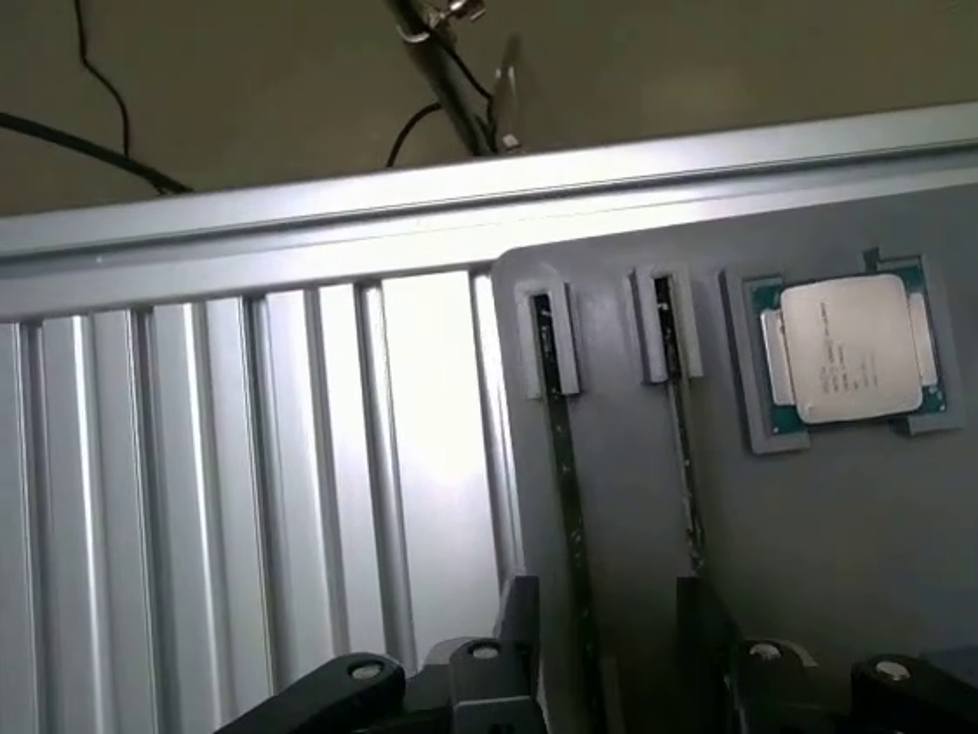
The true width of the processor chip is 1.5 inches.
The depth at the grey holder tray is 8.3 inches.
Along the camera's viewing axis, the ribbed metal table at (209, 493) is 9.2 inches out.
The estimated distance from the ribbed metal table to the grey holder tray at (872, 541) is 8.6 inches.
